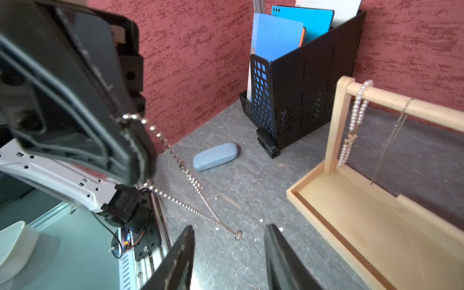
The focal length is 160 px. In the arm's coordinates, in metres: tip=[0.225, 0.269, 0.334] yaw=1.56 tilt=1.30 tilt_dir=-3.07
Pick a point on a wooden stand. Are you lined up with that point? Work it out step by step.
Wooden stand: pixel (400, 246)
Where the gripper would land if lowered straight down: below the picture
Error right in the picture ≈ 0.235 m
Error up in the picture ≈ 0.067 m
Picture right, in the arm's axes = (cos(yaw), sin(yaw)) = (cos(1.56), sin(1.56)) = (0.011, 1.000)
Picture up, in the arm's axes = (-sin(yaw), cos(yaw)) = (-1.000, 0.011)
Move = error right × picture right + error up × picture up = 0.235 × (0.011, 1.000) + 0.067 × (-1.000, 0.011) = (-0.064, 0.236) m
Target = tip + move = (0.225, 0.269) + (-0.064, 0.236) = (0.161, 0.505) m
Distance to move = √((-0.064)² + 0.236²) = 0.245 m
Lined up (within 0.02 m)? 0.245 ≥ 0.02, so no
